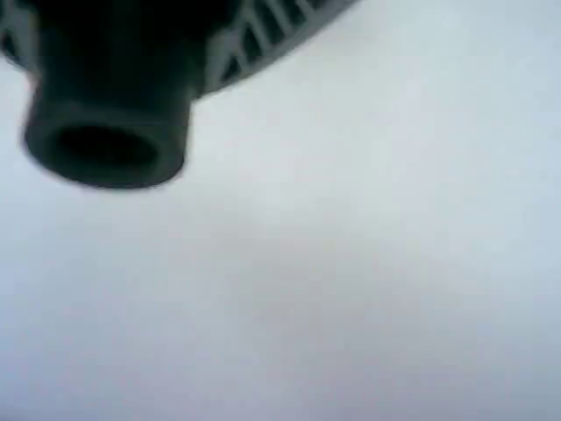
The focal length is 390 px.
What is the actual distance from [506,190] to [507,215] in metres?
0.011

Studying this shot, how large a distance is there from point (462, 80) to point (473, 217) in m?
0.058

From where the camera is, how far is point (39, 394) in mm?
218

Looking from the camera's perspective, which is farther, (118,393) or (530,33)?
(118,393)

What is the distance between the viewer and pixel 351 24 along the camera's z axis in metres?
0.143

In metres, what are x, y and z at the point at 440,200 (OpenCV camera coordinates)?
(0.064, -0.004, 0.168)

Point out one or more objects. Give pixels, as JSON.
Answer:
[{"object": "black cylindrical sleeve", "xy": [105, 132]}]

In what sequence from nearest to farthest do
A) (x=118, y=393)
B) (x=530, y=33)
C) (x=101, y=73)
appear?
(x=101, y=73) < (x=530, y=33) < (x=118, y=393)

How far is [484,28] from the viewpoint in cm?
14.3

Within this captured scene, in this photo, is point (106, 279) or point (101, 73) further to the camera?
point (106, 279)

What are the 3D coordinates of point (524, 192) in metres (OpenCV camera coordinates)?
(0.098, -0.008, 0.166)

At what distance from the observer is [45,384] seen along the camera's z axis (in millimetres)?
215

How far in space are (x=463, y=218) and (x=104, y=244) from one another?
0.159 meters

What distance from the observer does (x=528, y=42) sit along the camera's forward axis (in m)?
0.144

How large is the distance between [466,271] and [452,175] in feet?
0.154

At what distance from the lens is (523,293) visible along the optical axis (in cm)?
18.4

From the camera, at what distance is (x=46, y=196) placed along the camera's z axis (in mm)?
172

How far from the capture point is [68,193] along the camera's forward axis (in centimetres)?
17.1
